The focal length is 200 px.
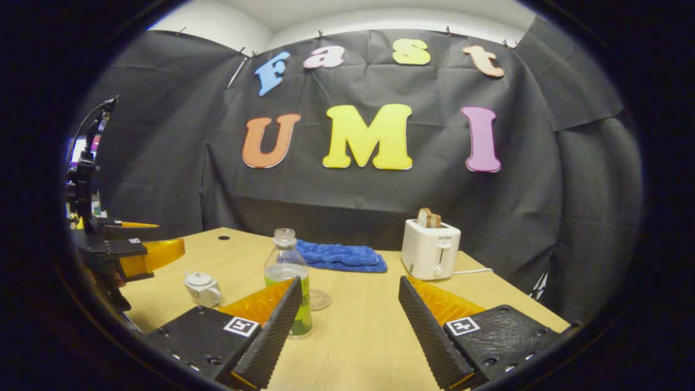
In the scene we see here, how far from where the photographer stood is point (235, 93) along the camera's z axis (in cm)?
101.1

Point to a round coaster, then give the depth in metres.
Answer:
(319,299), 0.360 metres

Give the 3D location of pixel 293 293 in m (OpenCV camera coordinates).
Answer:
(-0.039, 0.079, 0.119)

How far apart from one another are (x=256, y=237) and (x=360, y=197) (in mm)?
499

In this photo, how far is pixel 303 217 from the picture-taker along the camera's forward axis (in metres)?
0.778

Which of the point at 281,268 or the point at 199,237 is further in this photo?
the point at 199,237

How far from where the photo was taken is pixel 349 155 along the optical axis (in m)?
0.741

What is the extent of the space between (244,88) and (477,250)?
1648 millimetres

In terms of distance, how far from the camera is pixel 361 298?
379 mm

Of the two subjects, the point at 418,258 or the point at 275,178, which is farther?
the point at 275,178

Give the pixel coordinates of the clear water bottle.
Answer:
(288, 271)

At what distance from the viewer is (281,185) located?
822 millimetres

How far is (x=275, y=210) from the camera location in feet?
2.694

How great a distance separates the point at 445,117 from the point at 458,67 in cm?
37.3

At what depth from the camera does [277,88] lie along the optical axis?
2.993ft

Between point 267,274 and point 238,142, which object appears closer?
point 267,274

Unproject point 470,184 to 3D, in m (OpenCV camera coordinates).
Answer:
(0.430, -0.043, 0.583)

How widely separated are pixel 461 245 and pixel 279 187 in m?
0.796

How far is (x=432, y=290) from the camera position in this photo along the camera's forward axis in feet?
0.352
